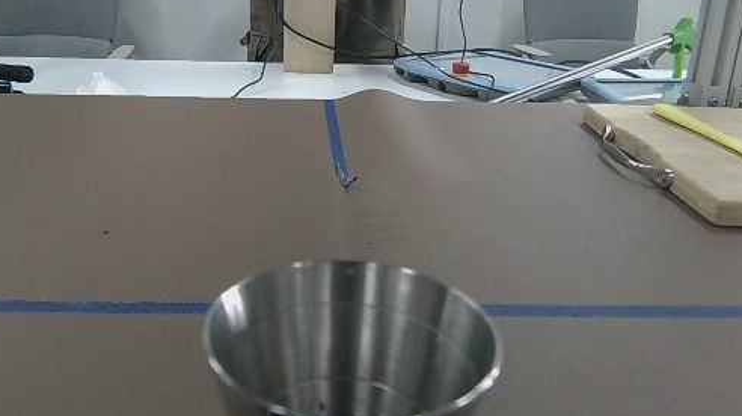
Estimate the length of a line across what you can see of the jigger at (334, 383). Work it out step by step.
Physical size ≈ 4.2 cm
Endpoints: (219, 383), (492, 383)
Apparent size = 492 - 219 = 273 px
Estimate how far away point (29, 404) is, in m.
0.27
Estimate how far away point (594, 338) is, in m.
0.32
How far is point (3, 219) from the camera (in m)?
0.43
